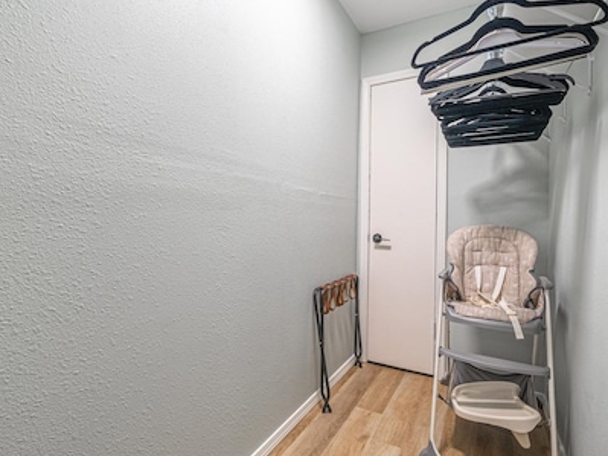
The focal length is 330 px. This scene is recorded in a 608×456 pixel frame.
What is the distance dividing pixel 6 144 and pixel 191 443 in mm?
1068

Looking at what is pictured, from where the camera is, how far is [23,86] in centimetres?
67

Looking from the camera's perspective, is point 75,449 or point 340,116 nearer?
point 75,449

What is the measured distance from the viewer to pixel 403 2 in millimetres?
2077

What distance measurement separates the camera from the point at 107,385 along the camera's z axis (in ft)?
2.88

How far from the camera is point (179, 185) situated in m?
1.04

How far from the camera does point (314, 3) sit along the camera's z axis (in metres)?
1.80

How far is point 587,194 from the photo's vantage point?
129 centimetres

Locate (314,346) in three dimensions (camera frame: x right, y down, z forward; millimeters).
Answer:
(52, 682, 1933)

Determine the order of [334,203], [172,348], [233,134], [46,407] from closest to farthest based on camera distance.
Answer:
[46,407]
[172,348]
[233,134]
[334,203]

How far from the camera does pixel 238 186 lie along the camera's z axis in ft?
4.24

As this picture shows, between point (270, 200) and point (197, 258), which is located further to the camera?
point (270, 200)

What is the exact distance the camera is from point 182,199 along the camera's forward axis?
1057mm

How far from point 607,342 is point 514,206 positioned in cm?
116

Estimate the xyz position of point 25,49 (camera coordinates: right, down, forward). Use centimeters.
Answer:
(-61, -39, 66)

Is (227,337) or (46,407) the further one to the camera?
(227,337)

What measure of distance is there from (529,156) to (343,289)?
141 centimetres

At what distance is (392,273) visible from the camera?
2424 mm

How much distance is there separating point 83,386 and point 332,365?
1.61 m

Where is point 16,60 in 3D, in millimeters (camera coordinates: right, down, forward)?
(-617, -360, 652)

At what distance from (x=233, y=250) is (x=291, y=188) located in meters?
0.50

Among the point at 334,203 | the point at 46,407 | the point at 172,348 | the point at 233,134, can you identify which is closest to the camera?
the point at 46,407

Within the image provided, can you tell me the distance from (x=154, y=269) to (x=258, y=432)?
97 cm
